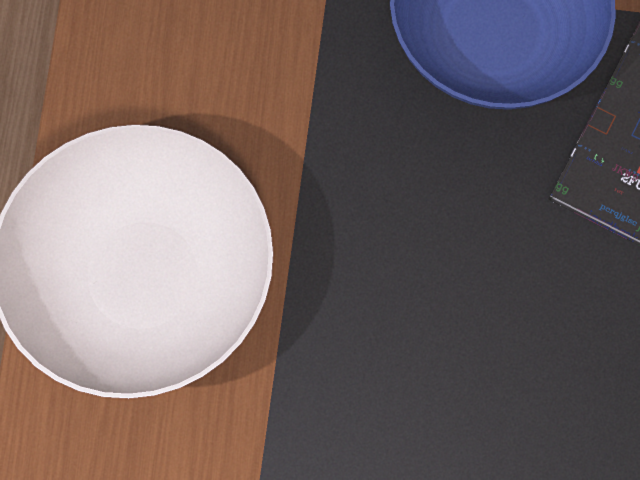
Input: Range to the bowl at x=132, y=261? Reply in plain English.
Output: The photo places the bowl at x=132, y=261 at a depth of 78.4cm.
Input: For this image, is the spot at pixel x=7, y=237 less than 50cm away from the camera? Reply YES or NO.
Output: NO
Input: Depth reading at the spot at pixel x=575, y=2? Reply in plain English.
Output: The range from the camera to the spot at pixel x=575, y=2 is 82.8cm.
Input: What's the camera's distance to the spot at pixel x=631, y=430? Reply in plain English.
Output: The z-distance from the camera to the spot at pixel x=631, y=430 is 75.6cm.
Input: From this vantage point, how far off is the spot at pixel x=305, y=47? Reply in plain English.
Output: Along the camera's viewing axis, the spot at pixel x=305, y=47 is 83.6cm out.
